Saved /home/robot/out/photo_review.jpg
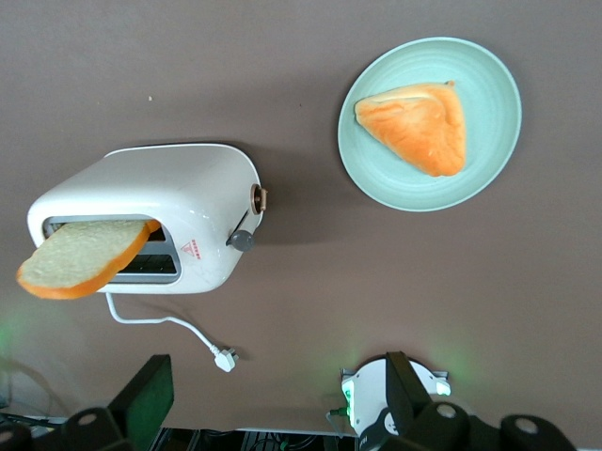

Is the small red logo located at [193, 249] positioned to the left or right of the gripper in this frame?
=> Left, as far as I can tell.
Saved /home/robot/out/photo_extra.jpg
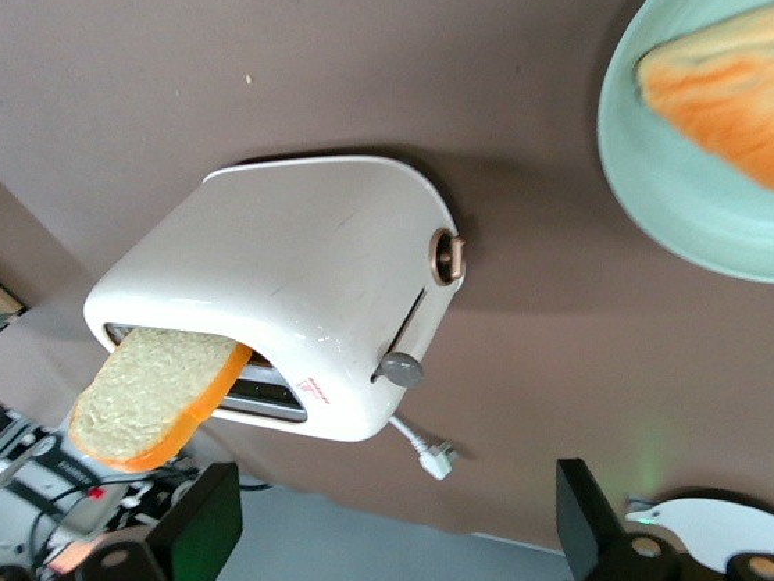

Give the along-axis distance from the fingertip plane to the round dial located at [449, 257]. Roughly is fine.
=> 0.21 m in the pointing direction.
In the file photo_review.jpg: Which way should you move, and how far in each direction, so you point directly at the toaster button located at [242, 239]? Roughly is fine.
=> Translate 0.06 m left and 0.01 m up.
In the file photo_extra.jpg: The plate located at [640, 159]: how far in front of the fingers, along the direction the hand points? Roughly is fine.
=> 0.16 m forward.
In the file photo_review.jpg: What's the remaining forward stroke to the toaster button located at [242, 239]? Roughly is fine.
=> The toaster button located at [242, 239]: 0.22 m.
